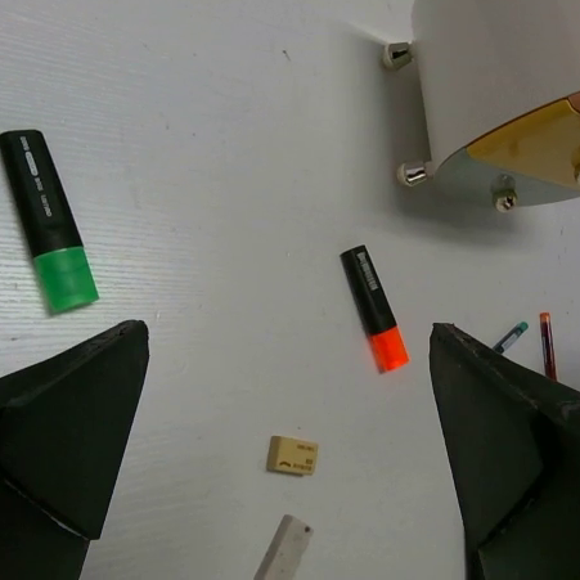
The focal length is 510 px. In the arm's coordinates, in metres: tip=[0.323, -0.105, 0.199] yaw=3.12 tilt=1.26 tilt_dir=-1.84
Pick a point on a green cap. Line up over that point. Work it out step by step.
Green cap: pixel (63, 271)
Where the gripper would land: (102, 379)
Error right in the image ≈ -0.032 m
Error up in the image ≈ 0.056 m
Image right, in the arm's axes = (cos(yaw), sin(yaw)) = (cos(3.12), sin(3.12)) = (-1.000, 0.022)
Image up, in the arm's axes = (-sin(yaw), cos(yaw)) = (-0.022, -1.000)
Move = error right × image right + error up × image up = -0.032 × (-1.000, 0.022) + 0.056 × (-0.022, -1.000) = (0.031, -0.057) m
Target = tip + move = (0.323, -0.105) + (0.031, -0.057) = (0.354, -0.162) m
Distance to move = √(0.031² + (-0.057)²) = 0.065 m
Already lined up (within 0.02 m)? 0.065 ≥ 0.02, so no
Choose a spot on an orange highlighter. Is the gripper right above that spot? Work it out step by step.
Orange highlighter: pixel (363, 280)
Where the gripper would land: (102, 379)
Error right in the image ≈ 0.193 m
Error up in the image ≈ 0.090 m
Image right, in the arm's axes = (cos(yaw), sin(yaw)) = (cos(3.12), sin(3.12)) = (-1.000, 0.022)
Image up, in the arm's axes = (-sin(yaw), cos(yaw)) = (-0.022, -1.000)
Move = error right × image right + error up × image up = 0.193 × (-1.000, 0.022) + 0.090 × (-0.022, -1.000) = (-0.195, -0.086) m
Target = tip + move = (0.323, -0.105) + (-0.195, -0.086) = (0.128, -0.191) m
Distance to move = √((-0.195)² + (-0.086)²) = 0.213 m
Lined up (within 0.02 m)? 0.213 ≥ 0.02, so no
